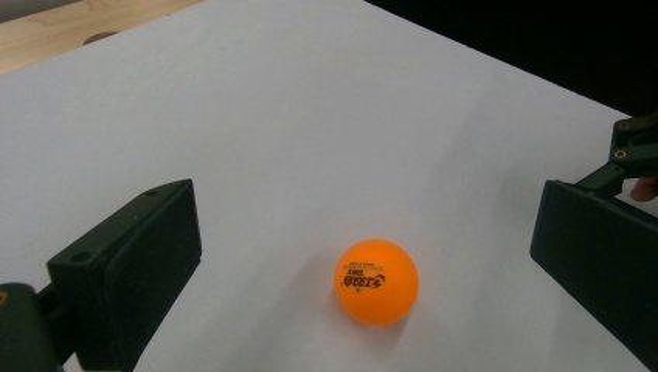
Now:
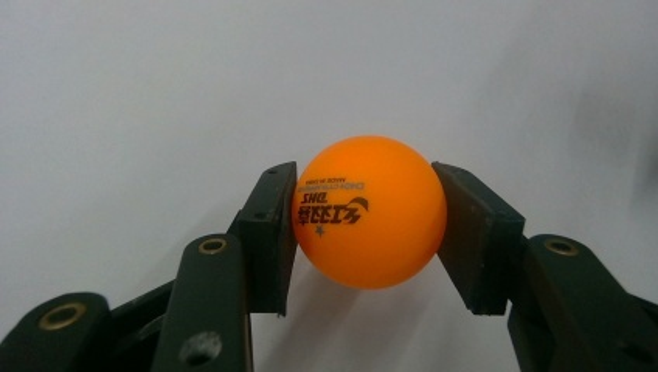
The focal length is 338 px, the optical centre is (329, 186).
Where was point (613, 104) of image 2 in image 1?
[535, 181]
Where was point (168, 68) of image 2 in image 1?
[208, 133]
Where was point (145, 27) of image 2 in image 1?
[186, 96]
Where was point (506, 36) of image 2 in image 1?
[463, 122]
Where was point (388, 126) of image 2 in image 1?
[377, 190]
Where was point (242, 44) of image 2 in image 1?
[265, 116]
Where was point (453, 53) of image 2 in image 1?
[424, 134]
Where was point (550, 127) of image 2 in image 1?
[491, 197]
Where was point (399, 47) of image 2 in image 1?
[384, 126]
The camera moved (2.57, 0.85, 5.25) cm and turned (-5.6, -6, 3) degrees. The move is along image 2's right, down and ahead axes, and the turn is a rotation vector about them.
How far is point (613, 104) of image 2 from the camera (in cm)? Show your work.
Match in image 1: (535, 181)
Lens distortion: small
Without the rotation = (535, 181) rotated by (5.6, 6, -3) degrees = (588, 133)
Parallax in y = 133 - 104 = 29 px
Pixels from centre = 133 - 186 = -53 px
Depth = (focal length * move down - pixels from centre * move ahead) / parallax = (338 * 0.85 - (-53) * 5.25) / 29 = (287.3 - (-278.25)) / 29 = 565.55 / 29 = 19.5 cm
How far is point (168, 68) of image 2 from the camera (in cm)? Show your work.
Match in image 1: (208, 133)
Lens distortion: small
Without the rotation = (208, 133) rotated by (5.6, 6, -3) degrees = (241, 106)
Parallax in x = 241 - 168 = 73 px
Pixels from centre = 241 - 329 = -88 px
Depth = (focal length * move right - pixels from centre * move ahead) / parallax = (338 * 2.57 - (-88) * 5.25) / 73 = (868.66 - (-462)) / 73 = 1330.66 / 73 = 18.2 cm
